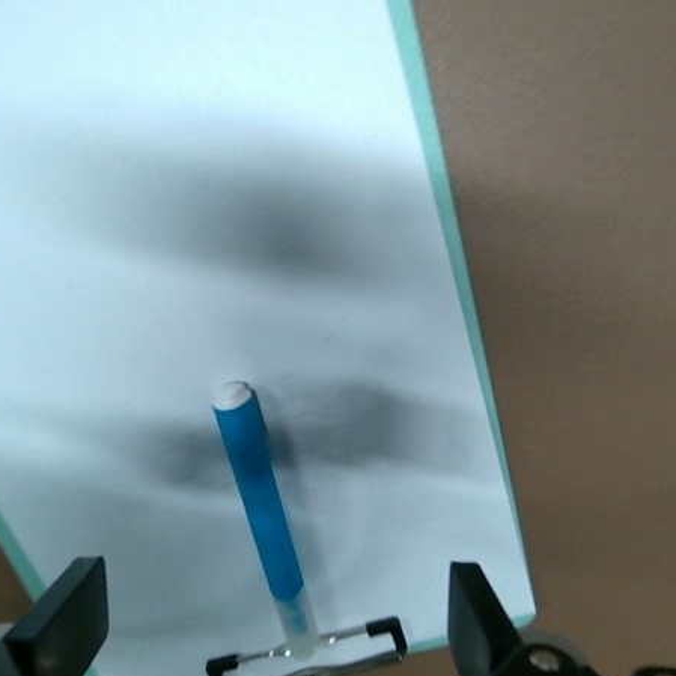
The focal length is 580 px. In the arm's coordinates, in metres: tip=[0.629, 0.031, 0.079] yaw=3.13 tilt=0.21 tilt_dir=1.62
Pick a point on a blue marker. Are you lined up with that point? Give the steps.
Blue marker: at (262, 512)
Where the gripper would land: (290, 445)
Offset right in the image ≈ -0.011 m
Offset up in the image ≈ -0.022 m
Image right, in the arm's axes = (cos(yaw), sin(yaw)) = (cos(3.13), sin(3.13)) = (-1.000, 0.012)
Image up, in the arm's axes = (-sin(yaw), cos(yaw)) = (-0.012, -1.000)
Move = offset right * image right + offset up * image up = -0.011 * (-1.000, 0.012) + (-0.022) * (-0.012, -1.000) = (0.011, 0.022) m
Goal = tip + move = (0.629, 0.031) + (0.011, 0.022) = (0.640, 0.053) m
Length of the move = sqrt(0.011^2 + 0.022^2) = 0.025 m
Lined up (within 0.02 m)? 0.025 >= 0.02, so no
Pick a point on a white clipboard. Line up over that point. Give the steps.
White clipboard: at (139, 226)
Where the gripper would land: (290, 445)
Offset right in the image ≈ -0.052 m
Offset up in the image ≈ 0.089 m
Image right, in the arm's axes = (cos(yaw), sin(yaw)) = (cos(3.13), sin(3.13)) = (-1.000, 0.012)
Image up, in the arm's axes = (-sin(yaw), cos(yaw)) = (-0.012, -1.000)
Move = offset right * image right + offset up * image up = -0.052 * (-1.000, 0.012) + 0.089 * (-0.012, -1.000) = (0.051, -0.090) m
Goal = tip + move = (0.629, 0.031) + (0.051, -0.090) = (0.680, -0.059) m
Length of the move = sqrt(0.051^2 + (-0.090)^2) = 0.103 m
Lined up before the move (within 0.02 m)? 0.103 >= 0.02, so no
